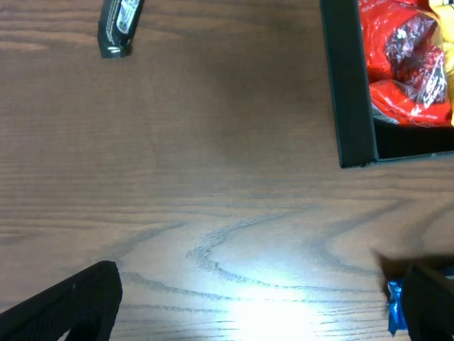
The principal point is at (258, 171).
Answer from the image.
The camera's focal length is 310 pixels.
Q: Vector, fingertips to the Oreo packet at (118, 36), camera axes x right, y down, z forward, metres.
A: (-0.128, -0.158, 0.187)
